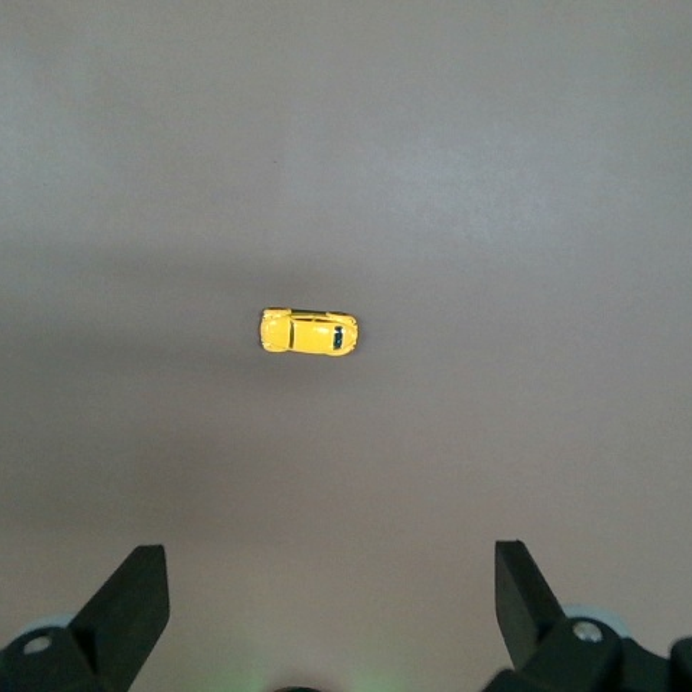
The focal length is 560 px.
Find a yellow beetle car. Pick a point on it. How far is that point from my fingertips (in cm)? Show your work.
Where the fingertips would meet: pixel (332, 551), depth ~ 16.4 cm
Yellow beetle car: pixel (287, 330), depth ~ 59.0 cm
Ahead = object depth - fingertip depth = 59.0 - 16.4 = 42.6 cm
Right of the fingertips ~ -7.6 cm
Down from the fingertips ~ -7.8 cm
Total distance = sqrt(ahead**2 + right**2 + down**2) = sqrt(42.6**2 + (-7.6)**2 + (-7.8)**2) = 44.0 cm
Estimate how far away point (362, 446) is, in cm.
65.6
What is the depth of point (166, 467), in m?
0.66
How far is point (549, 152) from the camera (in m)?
0.58
